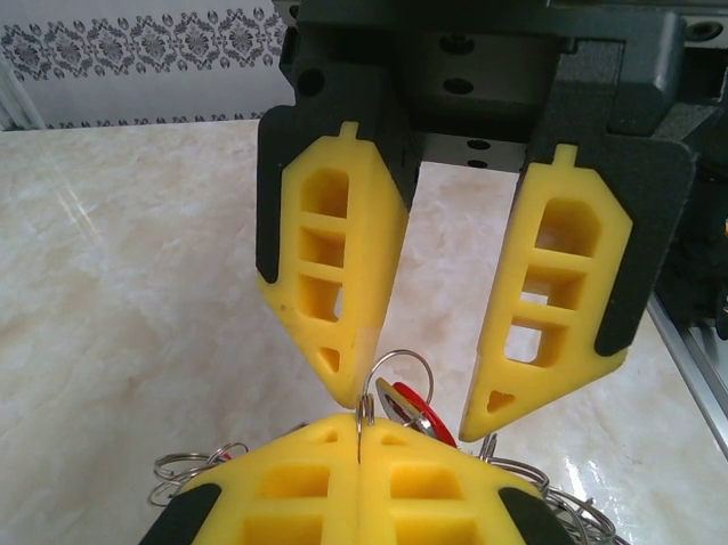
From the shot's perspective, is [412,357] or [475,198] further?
[475,198]

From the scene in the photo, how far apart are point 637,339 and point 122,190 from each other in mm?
490

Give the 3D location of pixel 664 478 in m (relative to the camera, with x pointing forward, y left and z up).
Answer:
(0.239, -0.161, -0.110)

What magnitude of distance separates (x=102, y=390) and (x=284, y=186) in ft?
0.902

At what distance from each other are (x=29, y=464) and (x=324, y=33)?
1.011 feet

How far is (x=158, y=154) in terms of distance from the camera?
0.523m

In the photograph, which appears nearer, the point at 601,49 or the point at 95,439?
the point at 601,49

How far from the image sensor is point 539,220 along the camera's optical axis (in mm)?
85

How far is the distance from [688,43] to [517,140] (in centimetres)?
4.0

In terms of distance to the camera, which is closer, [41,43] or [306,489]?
[306,489]

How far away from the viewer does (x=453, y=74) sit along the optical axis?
0.097m

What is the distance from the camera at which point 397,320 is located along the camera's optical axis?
32.5 cm

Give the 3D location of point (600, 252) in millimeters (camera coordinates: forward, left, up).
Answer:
(83, -44, 4)

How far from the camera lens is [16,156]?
1.774ft

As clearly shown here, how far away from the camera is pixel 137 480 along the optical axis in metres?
0.254

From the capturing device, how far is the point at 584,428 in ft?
0.856

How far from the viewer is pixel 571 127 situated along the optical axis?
81mm
